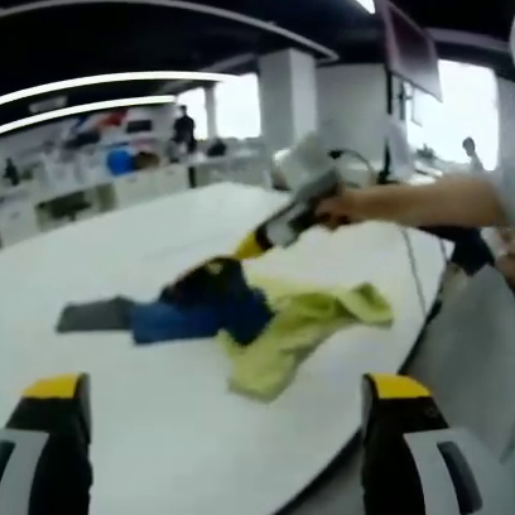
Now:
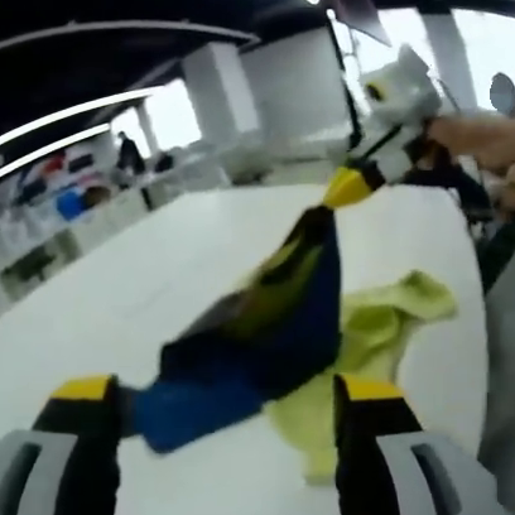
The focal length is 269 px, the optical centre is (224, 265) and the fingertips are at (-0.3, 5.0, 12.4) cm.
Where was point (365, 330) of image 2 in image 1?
[307, 306]
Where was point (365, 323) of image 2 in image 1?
[310, 302]
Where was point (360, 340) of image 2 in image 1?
[299, 309]
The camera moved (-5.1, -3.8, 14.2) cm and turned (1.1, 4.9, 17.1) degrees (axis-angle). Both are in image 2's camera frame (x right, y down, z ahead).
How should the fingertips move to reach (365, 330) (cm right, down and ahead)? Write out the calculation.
In image 1: (307, 306)
Lens distortion: too large to triangulate
Depth by eye ≈ 28.0 cm
Right of the camera ≈ 16.6 cm
Down from the camera ≈ 7.7 cm
From the fingertips = (right, down, depth) − fingertips = (16.6, 7.7, 28.0) − (-0.3, 5.0, 12.4) = (16.9, 2.7, 15.6) cm
Would closing now pinch that exact spot? no
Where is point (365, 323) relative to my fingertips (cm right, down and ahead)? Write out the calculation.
In image 1: (310, 302)
Lens distortion: too large to triangulate
Depth by eye ≈ 28.4 cm
Right of the camera ≈ 16.8 cm
Down from the camera ≈ 7.0 cm
From the fingertips = (right, down, depth) − fingertips = (16.8, 7.0, 28.4) − (-0.3, 5.0, 12.4) = (17.1, 2.0, 16.0) cm
Would closing now pinch that exact spot? no
